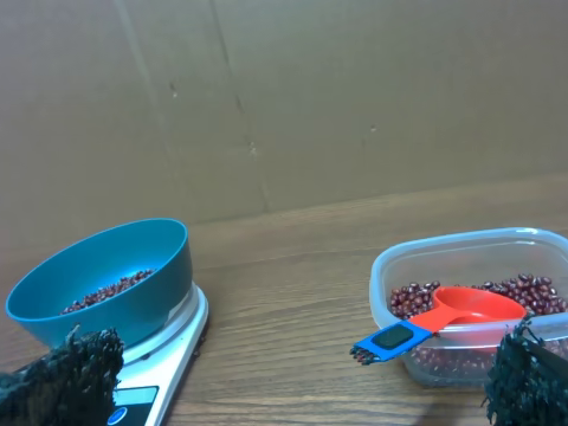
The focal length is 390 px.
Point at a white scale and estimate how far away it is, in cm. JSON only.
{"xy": [156, 360], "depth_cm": 34.8}
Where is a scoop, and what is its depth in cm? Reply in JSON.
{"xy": [468, 305], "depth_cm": 28.1}
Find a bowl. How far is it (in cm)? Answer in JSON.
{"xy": [143, 244], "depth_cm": 44.5}
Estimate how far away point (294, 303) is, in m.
0.419
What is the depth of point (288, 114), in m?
0.587
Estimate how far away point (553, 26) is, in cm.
49.5
